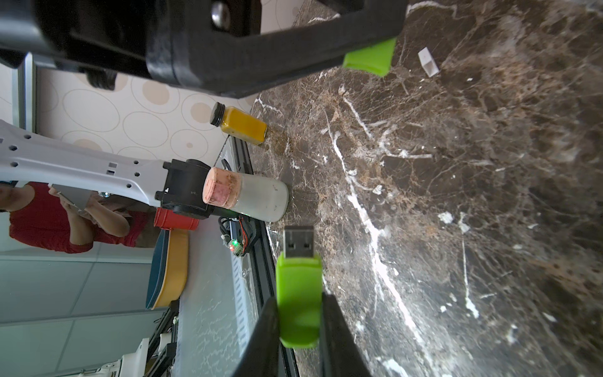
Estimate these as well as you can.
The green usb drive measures 2 centimetres across.
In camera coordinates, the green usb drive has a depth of 8 centimetres.
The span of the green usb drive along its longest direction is 5 centimetres.
